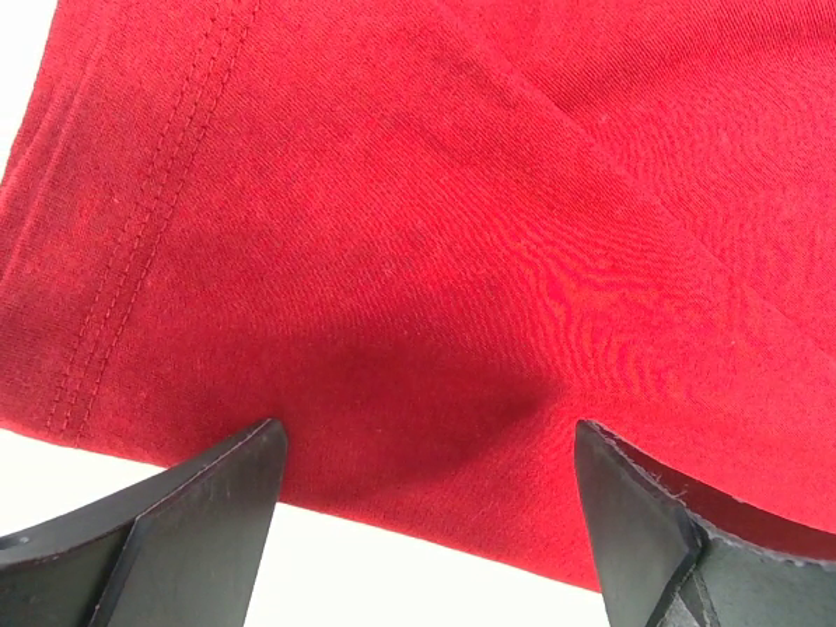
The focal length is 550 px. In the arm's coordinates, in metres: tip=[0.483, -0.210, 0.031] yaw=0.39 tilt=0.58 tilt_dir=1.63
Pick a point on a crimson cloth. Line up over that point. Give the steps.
Crimson cloth: at (427, 231)
Going straight down, the gripper lands at: (419, 412)
Gap right in the picture ≈ 0.003 m
Gap up in the picture ≈ 0.052 m
Picture right, in the arm's axes = (cos(yaw), sin(yaw)) = (cos(0.39), sin(0.39)) = (0.925, 0.380)
Picture up, in the arm's axes = (-sin(yaw), cos(yaw)) = (-0.380, 0.925)
Move = gap right · picture right + gap up · picture up = 0.003 · (0.925, 0.380) + 0.052 · (-0.380, 0.925) = (-0.017, 0.049) m
Goal = tip + move = (0.483, -0.210) + (-0.017, 0.049) = (0.466, -0.161) m
Length of the move = √((-0.017)² + 0.049²) = 0.052 m
Lined up before the move (within 0.02 m)? 0.052 ≥ 0.02, so no
